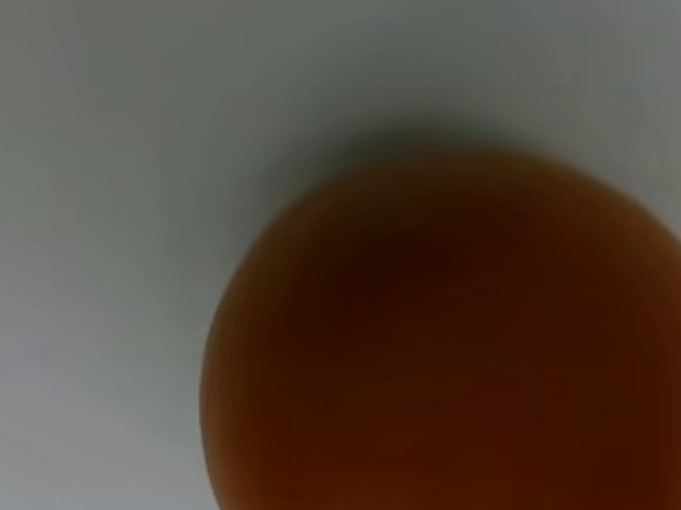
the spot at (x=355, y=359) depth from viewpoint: 15.9 cm
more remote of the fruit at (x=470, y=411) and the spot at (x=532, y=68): the spot at (x=532, y=68)
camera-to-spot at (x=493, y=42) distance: 19.6 cm
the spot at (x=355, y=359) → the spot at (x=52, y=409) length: 8.0 cm
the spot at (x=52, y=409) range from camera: 22.0 cm
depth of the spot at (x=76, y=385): 21.8 cm
